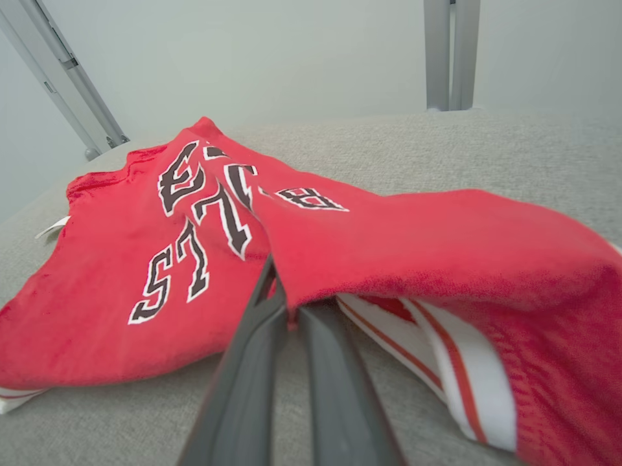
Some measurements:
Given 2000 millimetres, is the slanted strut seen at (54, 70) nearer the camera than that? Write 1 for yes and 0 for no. 1
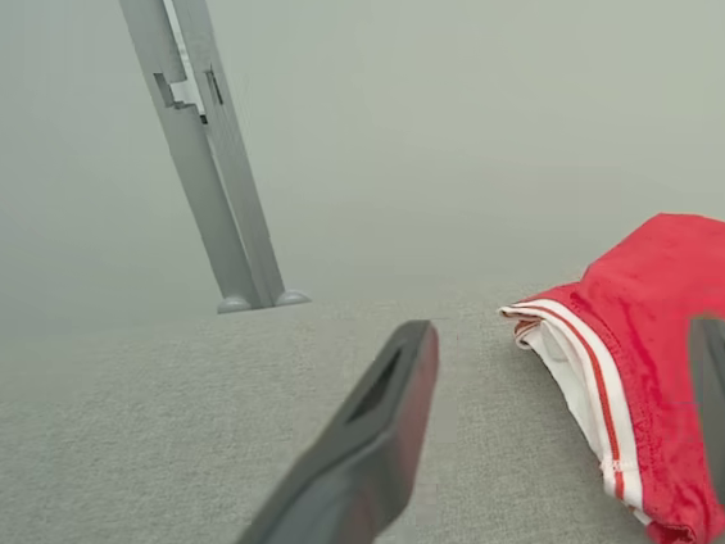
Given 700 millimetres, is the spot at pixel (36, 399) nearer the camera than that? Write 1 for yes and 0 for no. 1
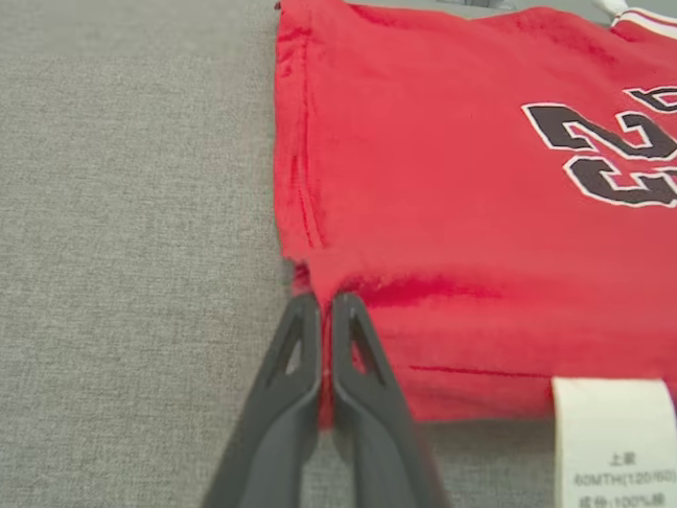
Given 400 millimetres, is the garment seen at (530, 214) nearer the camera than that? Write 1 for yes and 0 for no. 1
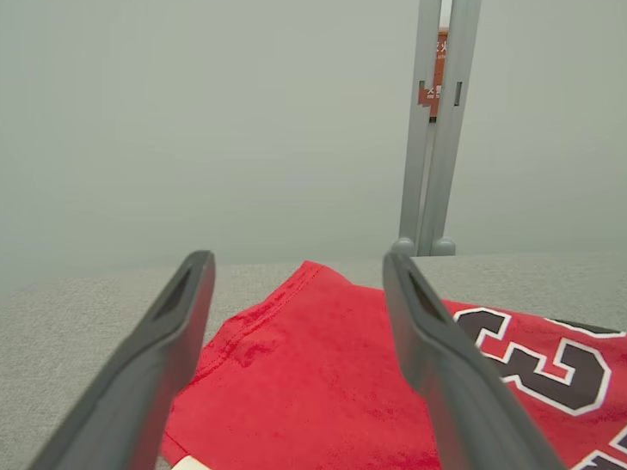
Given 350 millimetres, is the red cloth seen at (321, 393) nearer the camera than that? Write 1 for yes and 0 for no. 1
